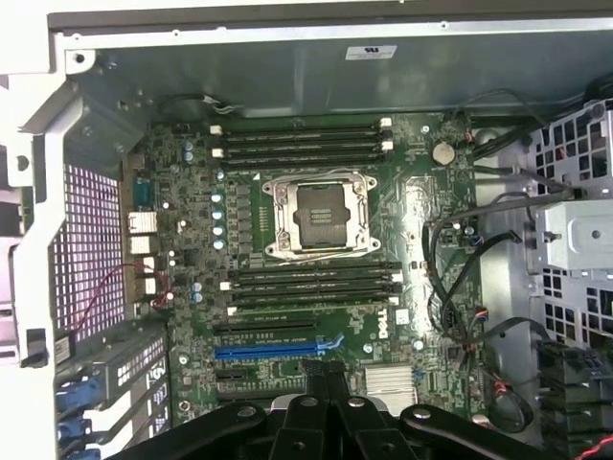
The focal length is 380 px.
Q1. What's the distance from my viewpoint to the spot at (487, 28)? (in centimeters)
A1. 20 centimeters.

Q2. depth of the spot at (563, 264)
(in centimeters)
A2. 27 centimeters.

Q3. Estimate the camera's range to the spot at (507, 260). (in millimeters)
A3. 366 millimeters.

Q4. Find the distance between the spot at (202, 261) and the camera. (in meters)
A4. 0.34 meters.

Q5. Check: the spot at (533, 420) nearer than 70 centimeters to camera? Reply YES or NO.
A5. YES.

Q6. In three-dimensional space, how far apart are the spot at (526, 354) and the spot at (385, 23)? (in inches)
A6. 13 inches.

